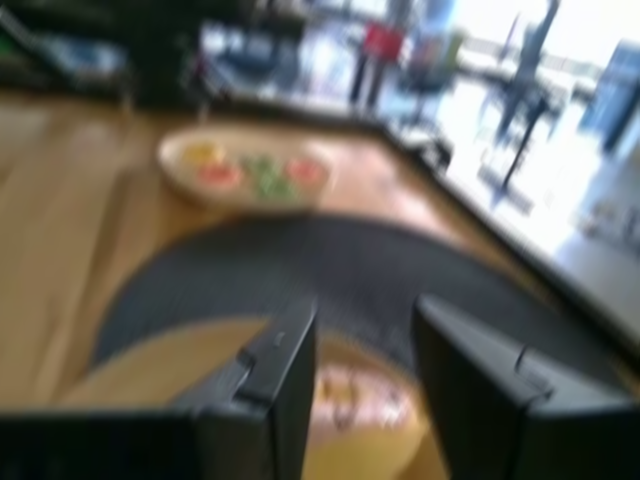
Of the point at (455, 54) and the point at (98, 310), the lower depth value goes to the point at (98, 310).
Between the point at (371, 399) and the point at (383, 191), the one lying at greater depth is the point at (383, 191).
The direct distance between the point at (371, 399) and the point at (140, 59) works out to 0.604 m.
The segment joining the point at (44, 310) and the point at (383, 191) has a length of 0.404 m.
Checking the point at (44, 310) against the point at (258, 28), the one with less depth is the point at (44, 310).
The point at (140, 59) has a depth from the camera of 0.619 m.
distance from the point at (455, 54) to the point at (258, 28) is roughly 2.257 m
